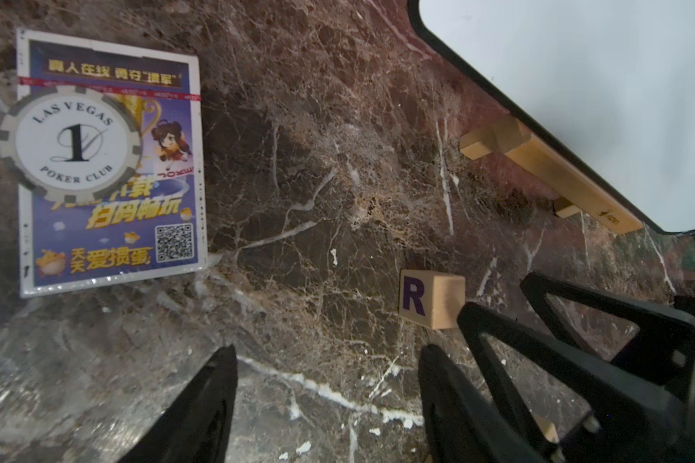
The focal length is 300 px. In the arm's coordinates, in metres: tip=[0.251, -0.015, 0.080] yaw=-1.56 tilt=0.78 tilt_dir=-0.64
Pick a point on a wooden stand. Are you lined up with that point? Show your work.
Wooden stand: at (506, 137)
Where the gripper would land if it went straight down: (255, 309)
Gap right in the image ≈ 0.156 m
Gap up in the image ≈ 0.095 m
Image right, in the arm's axes = (cos(yaw), sin(yaw)) = (cos(-1.56), sin(-1.56)) = (0.011, -1.000)
Image up, in the arm's axes = (-sin(yaw), cos(yaw)) = (1.000, 0.011)
Move = gap right · image right + gap up · image up = 0.156 · (0.011, -1.000) + 0.095 · (1.000, 0.011) = (0.097, -0.155) m
New position = tip + move = (0.251, -0.015) + (0.097, -0.155) = (0.348, -0.170) m
Length of the move = √(0.097² + (-0.155)²) = 0.183 m
Lined up (within 0.02 m)? 0.183 ≥ 0.02, so no
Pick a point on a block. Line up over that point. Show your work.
Block: at (432, 292)
Where the gripper would land if it went straight down: (255, 309)
Gap right in the image ≈ 0.098 m
Gap up in the image ≈ 0.003 m
Image right, in the arm's axes = (cos(yaw), sin(yaw)) = (cos(-1.56), sin(-1.56)) = (0.011, -1.000)
Image up, in the arm's axes = (-sin(yaw), cos(yaw)) = (1.000, 0.011)
Move = gap right · image right + gap up · image up = 0.098 · (0.011, -1.000) + 0.003 · (1.000, 0.011) = (0.004, -0.098) m
New position = tip + move = (0.251, -0.015) + (0.004, -0.098) = (0.255, -0.113) m
Length of the move = √(0.004² + (-0.098)²) = 0.098 m
Lined up to begin with (within 0.02 m)? 0.098 ≥ 0.02, so no
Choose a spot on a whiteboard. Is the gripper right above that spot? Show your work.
Whiteboard: at (597, 25)
Where the gripper would land if it went straight down: (255, 309)
Gap right in the image ≈ 0.139 m
Gap up in the image ≈ 0.133 m
Image right, in the arm's axes = (cos(yaw), sin(yaw)) = (cos(-1.56), sin(-1.56)) = (0.011, -1.000)
Image up, in the arm's axes = (-sin(yaw), cos(yaw)) = (1.000, 0.011)
Move = gap right · image right + gap up · image up = 0.139 · (0.011, -1.000) + 0.133 · (1.000, 0.011) = (0.135, -0.138) m
New position = tip + move = (0.251, -0.015) + (0.135, -0.138) = (0.386, -0.153) m
Length of the move = √(0.135² + (-0.138)²) = 0.193 m
Lined up (within 0.02 m)? 0.193 ≥ 0.02, so no
